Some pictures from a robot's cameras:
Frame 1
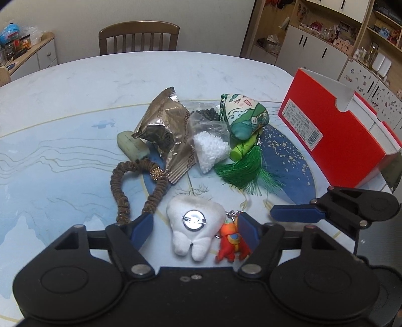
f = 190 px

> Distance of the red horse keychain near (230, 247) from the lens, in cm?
15.1 cm
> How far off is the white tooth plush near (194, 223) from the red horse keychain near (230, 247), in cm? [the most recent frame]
3.8 cm
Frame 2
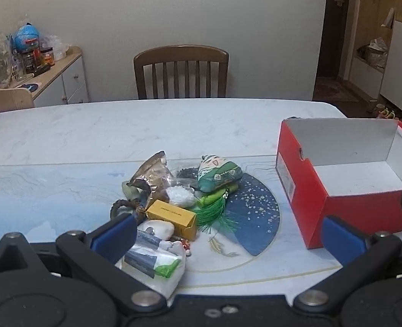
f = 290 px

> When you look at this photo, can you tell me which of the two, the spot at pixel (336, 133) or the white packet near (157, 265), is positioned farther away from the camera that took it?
the spot at pixel (336, 133)
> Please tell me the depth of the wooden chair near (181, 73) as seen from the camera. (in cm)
134.7 cm
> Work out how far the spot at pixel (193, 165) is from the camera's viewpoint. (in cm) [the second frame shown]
56.2 cm
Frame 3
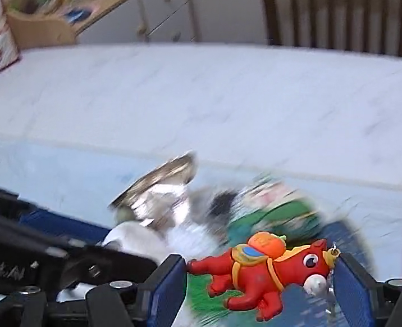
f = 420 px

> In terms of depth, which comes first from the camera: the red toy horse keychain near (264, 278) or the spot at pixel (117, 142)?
the red toy horse keychain near (264, 278)
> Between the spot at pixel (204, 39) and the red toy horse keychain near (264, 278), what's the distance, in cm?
142.1 cm
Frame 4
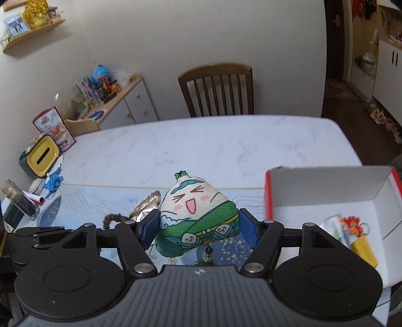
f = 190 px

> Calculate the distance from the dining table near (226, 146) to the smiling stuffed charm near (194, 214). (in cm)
40.5 cm
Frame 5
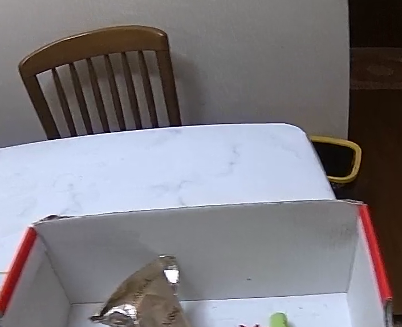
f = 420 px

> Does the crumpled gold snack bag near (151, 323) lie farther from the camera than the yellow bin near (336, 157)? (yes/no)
no
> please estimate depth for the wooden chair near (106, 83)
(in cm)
125.6 cm
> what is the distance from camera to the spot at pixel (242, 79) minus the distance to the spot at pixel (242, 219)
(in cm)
100.7 cm
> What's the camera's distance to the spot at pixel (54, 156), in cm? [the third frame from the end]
56.2 cm
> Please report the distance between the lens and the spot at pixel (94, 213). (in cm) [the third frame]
45.5 cm
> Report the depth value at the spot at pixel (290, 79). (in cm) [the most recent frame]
132.9 cm
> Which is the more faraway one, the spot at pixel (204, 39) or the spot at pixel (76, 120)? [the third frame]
the spot at pixel (204, 39)
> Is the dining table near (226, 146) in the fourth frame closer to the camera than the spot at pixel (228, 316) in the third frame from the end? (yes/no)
no
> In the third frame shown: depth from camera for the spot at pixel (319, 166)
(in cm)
44.4 cm
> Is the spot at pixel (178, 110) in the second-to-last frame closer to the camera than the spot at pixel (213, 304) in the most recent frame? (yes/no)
no
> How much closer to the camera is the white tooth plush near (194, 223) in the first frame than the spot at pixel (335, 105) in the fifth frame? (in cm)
122.7 cm
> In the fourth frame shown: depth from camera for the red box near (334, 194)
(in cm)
29.6 cm
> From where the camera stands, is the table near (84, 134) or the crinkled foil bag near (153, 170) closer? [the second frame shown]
the crinkled foil bag
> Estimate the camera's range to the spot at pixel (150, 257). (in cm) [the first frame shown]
14.7 cm
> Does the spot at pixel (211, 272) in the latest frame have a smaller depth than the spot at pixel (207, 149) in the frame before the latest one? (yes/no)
yes
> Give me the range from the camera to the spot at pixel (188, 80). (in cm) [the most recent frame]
133.5 cm
